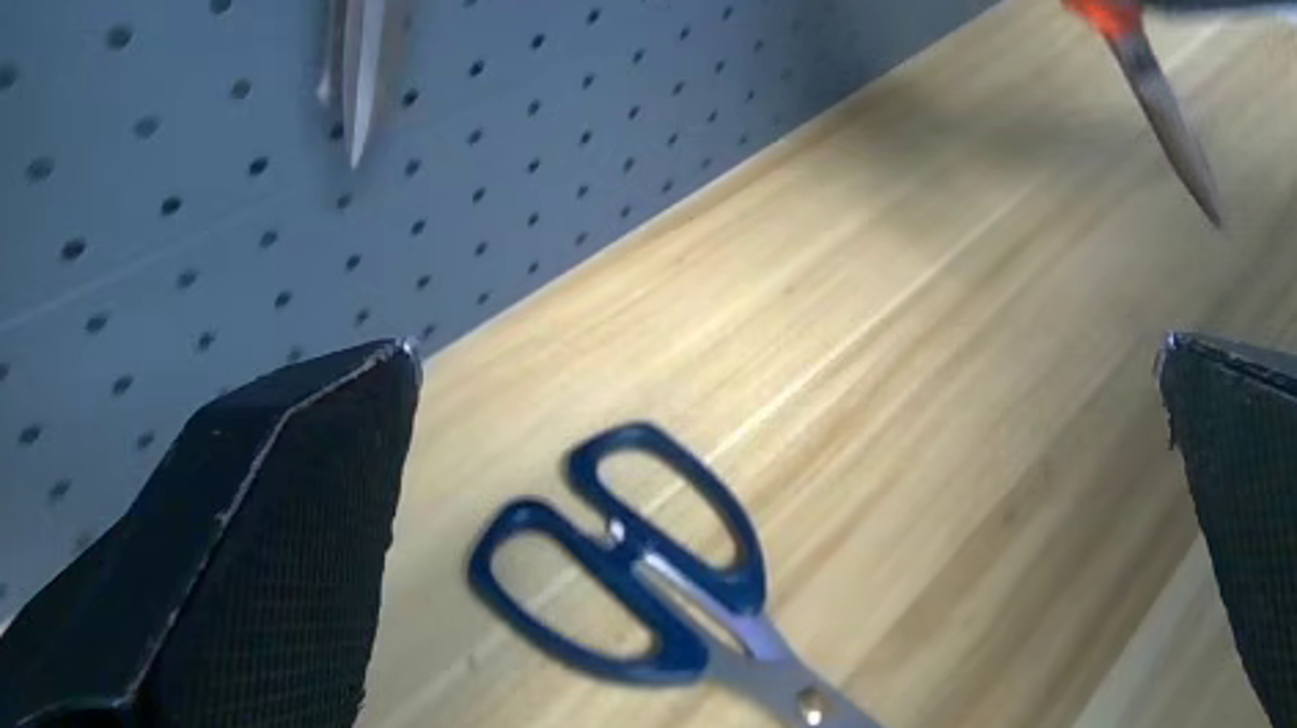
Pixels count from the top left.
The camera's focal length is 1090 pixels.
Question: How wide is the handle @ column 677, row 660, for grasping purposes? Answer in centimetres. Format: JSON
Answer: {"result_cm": 3.5}

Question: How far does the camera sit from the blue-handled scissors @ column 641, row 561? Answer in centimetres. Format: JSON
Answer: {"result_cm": 31.8}

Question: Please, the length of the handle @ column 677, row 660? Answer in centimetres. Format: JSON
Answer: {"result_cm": 7.4}

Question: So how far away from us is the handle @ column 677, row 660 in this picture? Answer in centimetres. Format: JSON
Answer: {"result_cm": 29.6}

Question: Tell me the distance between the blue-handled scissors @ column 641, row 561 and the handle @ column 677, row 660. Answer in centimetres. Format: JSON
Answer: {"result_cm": 3.3}

